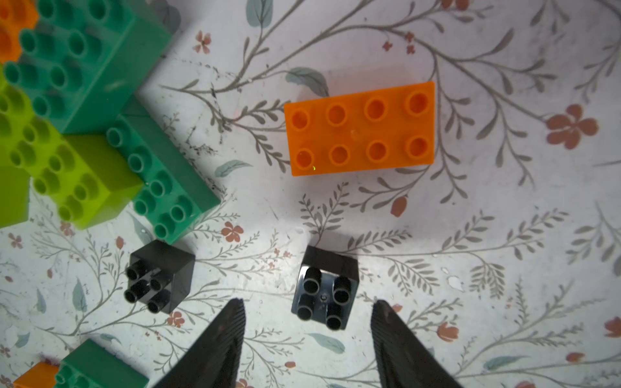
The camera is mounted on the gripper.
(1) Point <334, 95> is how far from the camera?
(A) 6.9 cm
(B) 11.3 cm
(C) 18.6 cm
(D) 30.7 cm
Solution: B
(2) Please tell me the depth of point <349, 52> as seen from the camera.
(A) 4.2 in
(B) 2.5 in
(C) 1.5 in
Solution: A
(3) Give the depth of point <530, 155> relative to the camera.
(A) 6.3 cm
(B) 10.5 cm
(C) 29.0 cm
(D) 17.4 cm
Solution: B
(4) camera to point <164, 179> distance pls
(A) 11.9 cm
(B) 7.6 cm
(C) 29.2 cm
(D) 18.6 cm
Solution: A
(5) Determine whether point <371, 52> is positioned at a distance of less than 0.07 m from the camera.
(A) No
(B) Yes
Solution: A
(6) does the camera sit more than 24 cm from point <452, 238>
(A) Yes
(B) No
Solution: B
